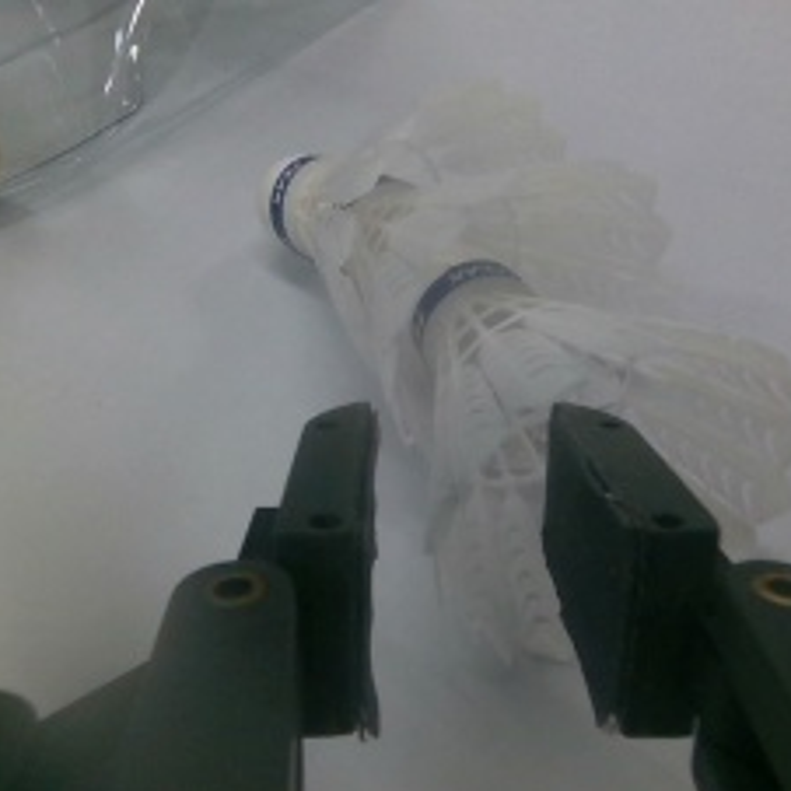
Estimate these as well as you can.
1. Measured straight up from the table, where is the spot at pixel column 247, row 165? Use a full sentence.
Relative to the table, the height of the spot at pixel column 247, row 165 is 0.0 centimetres.
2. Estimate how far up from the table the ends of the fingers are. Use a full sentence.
To bring its tips level with the table, the hand must descend 3.7 centimetres.
